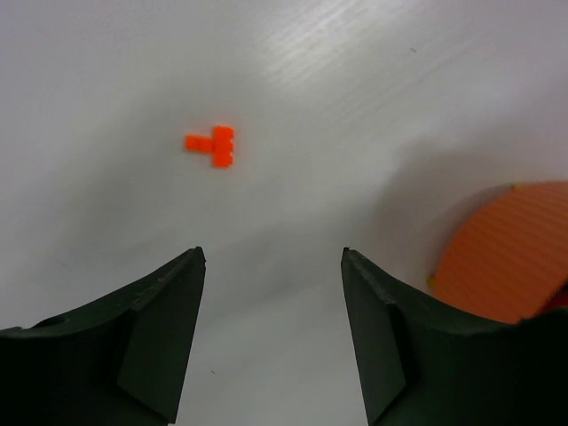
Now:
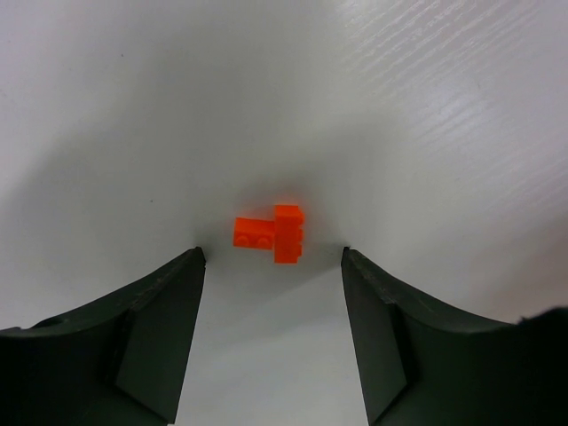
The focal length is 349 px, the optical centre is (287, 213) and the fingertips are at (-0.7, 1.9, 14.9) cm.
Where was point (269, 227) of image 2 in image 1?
[209, 142]
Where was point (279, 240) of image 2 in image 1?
[215, 150]
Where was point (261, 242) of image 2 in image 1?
[203, 151]
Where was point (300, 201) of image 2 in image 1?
[231, 124]
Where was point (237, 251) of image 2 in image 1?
[186, 156]
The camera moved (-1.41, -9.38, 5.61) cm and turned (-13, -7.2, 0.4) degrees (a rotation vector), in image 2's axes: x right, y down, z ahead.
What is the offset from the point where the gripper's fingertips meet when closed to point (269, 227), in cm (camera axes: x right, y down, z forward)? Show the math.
Same point in image 1: (209, 142)
Lens distortion: small
With the camera's turn undone = (209, 142) rotated by (13, 7.2, -0.4) degrees = (249, 57)
Disparity in y = 57 − 227 = -170 px
Pixels from centre = 57 − 213 = -156 px
Depth = (focal length × move down − pixels from centre × move ahead) / disparity = (349 × (-9.38) − (-156) × 5.61) / (-170) = (-3273.62 − (-875.16)) / (-170) = -2398.46 / (-170) = 14.1 cm
Right of the camera = (x − centre x) × depth / focal length = (269 − 287) × 14.1 / 349 = -0.7 cm
Down from the camera = (y − centre y) × depth / focal length = (227 − 213) × 14.1 / 349 = 0.6 cm
Offset = (right, down, depth) − fingertips = (-0.7, 0.6, 14.1) − (-0.7, 1.9, 14.9) = (0.0, -1.3, -0.8) cm
Between the fingers? maybe
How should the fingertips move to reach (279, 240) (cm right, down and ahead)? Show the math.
Same point in image 1: (215, 150)
Lens distortion: small
With the camera's turn undone = (215, 150) rotated by (13, 7.2, -0.4) degrees = (256, 66)
Disparity in y = 66 − 240 = -174 px
Pixels from centre = 66 − 213 = -147 px
Depth = (focal length × move down − pixels from centre × move ahead) / disparity = (349 × (-9.38) − (-147) × 5.61) / (-174) = (-3273.62 − (-824.67)) / (-174) = -2448.95 / (-174) = 14.1 cm
Right of the camera = (x − centre x) × depth / focal length = (279 − 287) × 14.1 / 349 = -0.3 cm
Down from the camera = (y − centre y) × depth / focal length = (240 − 213) × 14.1 / 349 = 1.1 cm
Offset = (right, down, depth) − fingertips = (-0.3, 1.1, 14.1) − (-0.7, 1.9, 14.9) = (0.4, -0.8, -0.8) cm
Between the fingers? maybe
